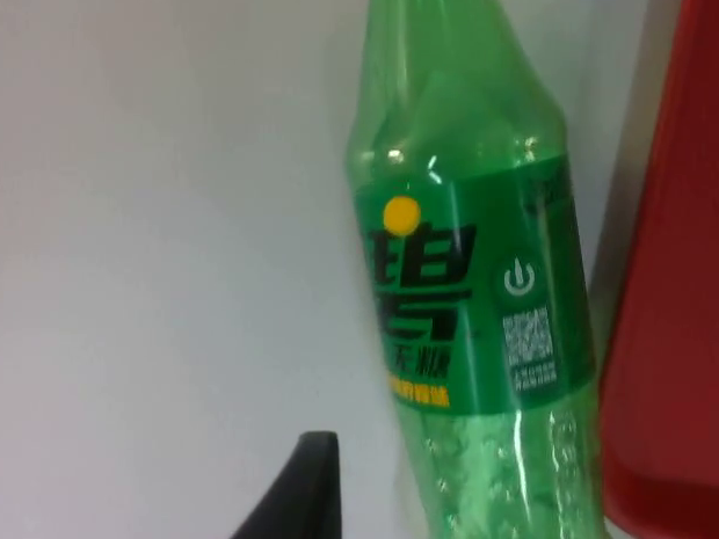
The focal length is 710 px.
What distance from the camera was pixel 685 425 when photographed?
242 millimetres

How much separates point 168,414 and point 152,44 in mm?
119

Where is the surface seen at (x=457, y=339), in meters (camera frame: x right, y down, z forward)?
(0.025, 0.018, 0.183)

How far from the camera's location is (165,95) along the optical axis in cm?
22.5

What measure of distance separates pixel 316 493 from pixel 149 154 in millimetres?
162

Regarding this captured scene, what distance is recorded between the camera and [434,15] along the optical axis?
0.634ft

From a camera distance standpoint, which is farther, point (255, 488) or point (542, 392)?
point (255, 488)

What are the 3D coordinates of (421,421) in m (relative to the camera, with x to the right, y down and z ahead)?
(0.017, 0.042, 0.197)

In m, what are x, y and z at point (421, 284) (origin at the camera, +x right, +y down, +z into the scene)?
(0.016, 0.004, 0.184)

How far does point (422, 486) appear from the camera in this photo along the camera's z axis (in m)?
0.21

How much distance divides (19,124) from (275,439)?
13.0 centimetres

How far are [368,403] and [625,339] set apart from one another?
8.7 cm

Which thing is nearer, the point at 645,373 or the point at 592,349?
the point at 592,349

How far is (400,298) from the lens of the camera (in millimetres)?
189

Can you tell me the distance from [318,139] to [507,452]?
0.11 m

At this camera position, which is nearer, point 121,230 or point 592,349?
point 592,349

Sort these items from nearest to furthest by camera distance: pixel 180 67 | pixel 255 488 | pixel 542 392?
pixel 542 392, pixel 180 67, pixel 255 488

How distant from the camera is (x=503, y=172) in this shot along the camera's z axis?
17.6 centimetres

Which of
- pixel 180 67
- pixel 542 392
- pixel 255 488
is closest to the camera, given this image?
pixel 542 392

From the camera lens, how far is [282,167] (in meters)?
0.23

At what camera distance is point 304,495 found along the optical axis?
0.301ft

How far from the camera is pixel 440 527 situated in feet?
0.69

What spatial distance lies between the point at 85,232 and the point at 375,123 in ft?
0.33
